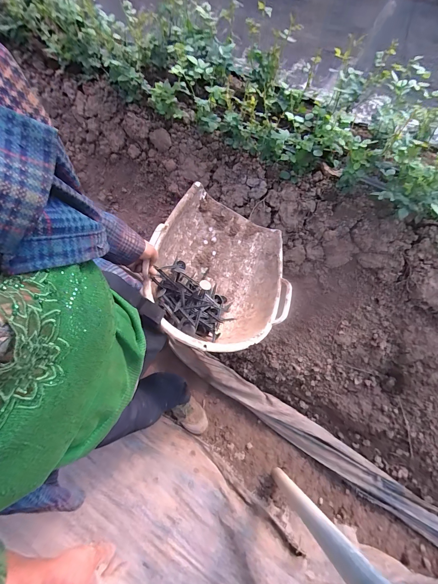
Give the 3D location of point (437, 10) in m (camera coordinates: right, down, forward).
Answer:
(1.125, -1.452, 1.415)

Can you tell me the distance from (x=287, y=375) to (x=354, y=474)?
0.449 metres

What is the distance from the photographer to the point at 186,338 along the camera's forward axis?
66.1 cm

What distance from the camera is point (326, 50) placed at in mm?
1562

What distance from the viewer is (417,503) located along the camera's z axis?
3.320 feet

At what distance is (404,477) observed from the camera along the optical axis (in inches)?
40.52

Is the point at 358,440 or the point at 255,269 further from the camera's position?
the point at 358,440

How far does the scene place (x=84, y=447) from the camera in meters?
0.405

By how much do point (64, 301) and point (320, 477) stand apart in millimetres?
1266

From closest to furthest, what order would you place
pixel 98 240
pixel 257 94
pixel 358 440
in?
pixel 98 240
pixel 257 94
pixel 358 440

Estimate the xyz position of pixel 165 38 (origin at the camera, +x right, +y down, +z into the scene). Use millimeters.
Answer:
(-212, -995, 1077)

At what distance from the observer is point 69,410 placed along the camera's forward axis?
0.253 m

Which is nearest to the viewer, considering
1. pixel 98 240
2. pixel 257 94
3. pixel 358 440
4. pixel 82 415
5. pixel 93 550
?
pixel 98 240

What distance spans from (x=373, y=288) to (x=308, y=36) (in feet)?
5.213

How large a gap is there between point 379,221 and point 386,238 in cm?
5.9

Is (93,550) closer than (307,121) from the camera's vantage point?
Yes

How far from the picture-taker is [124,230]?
52.8 cm

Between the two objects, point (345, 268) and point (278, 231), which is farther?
point (345, 268)

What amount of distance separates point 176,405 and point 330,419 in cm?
62.4

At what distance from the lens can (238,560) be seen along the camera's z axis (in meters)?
0.840

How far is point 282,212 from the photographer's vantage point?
0.990 m

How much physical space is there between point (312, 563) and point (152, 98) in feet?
5.612

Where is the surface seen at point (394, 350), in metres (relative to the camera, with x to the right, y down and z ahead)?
(0.629, 0.210, 0.986)
